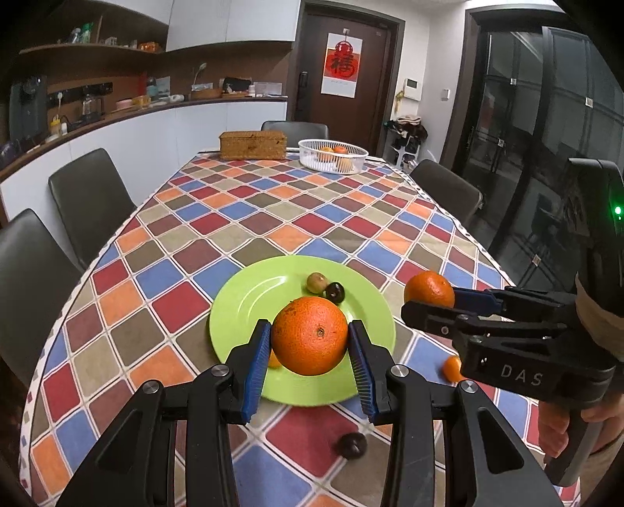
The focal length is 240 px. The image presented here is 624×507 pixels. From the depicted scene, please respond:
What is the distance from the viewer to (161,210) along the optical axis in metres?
0.48

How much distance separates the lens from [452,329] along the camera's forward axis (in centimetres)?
11.4

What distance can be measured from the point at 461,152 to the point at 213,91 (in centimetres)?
204.8

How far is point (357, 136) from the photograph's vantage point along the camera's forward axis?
7.116 ft

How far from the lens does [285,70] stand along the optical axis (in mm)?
1533

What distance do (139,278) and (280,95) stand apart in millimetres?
1972

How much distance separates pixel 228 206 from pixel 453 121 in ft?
6.05

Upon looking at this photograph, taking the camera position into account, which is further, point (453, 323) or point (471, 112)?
point (471, 112)

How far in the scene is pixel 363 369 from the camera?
80mm

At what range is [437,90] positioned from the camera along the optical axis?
4.787ft

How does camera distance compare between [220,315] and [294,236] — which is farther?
[294,236]

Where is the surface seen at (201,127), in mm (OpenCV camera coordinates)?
(-853, -1082, 1528)

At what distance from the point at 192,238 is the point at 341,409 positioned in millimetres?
371

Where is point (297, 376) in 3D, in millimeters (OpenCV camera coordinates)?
(-12, 113, 225)

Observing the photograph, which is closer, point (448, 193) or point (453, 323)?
point (453, 323)

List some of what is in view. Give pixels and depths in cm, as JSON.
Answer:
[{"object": "white basket", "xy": [334, 156], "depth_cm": 73.0}, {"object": "dining table", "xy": [296, 203], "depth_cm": 55.1}, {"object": "green plate", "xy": [250, 308], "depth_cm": 28.9}]

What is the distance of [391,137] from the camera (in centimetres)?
196.5

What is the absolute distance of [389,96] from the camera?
1.75m
